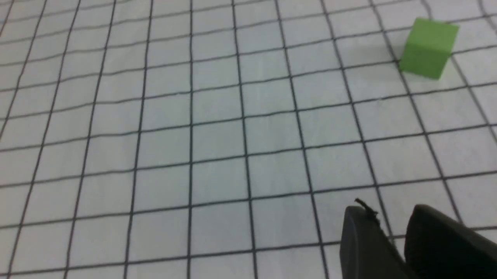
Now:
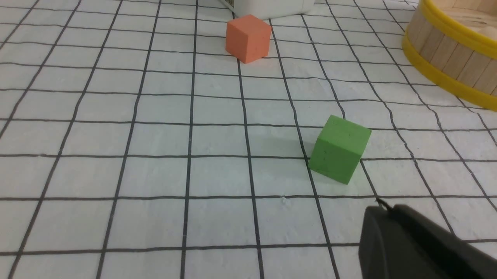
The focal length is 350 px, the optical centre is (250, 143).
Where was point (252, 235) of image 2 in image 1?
[356, 133]
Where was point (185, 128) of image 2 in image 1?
[281, 53]
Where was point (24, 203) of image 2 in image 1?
[179, 130]
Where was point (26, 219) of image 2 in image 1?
[185, 142]
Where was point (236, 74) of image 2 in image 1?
out of view
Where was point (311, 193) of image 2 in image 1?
[404, 92]
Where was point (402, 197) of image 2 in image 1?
[493, 83]
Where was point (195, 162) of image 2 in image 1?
[296, 80]
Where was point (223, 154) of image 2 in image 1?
[319, 70]
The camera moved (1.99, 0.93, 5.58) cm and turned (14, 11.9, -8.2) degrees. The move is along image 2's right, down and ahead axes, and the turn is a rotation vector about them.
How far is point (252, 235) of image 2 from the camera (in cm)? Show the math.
Match in image 1: (356, 133)
Lens distortion: small
Corrected for the turn = (356, 133) rotated by (-14, -11.9, 8.2) degrees = (276, 228)
Parallax in x = 276 - 252 = 24 px
Pixels from centre = 276 - 250 = 26 px
Depth = (focal length × move right - pixels from centre × move ahead) / parallax = (350 × 1.99 - 26 × 5.58) / 24 = (696.5 - 145.08) / 24 = 551.42 / 24 = 23.0 cm
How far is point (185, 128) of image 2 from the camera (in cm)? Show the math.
Match in image 1: (281, 53)
Lens distortion: small
Corrected for the turn = (281, 53) rotated by (-14, -11.9, 8.2) degrees = (214, 140)
Parallax in x = 214 - 185 = 29 px
Pixels from centre = 214 - 250 = -36 px
Depth = (focal length × move right - pixels from centre × move ahead) / parallax = (350 × 1.99 - (-36) × 5.58) / 29 = (696.5 - (-200.88)) / 29 = 897.38 / 29 = 30.9 cm
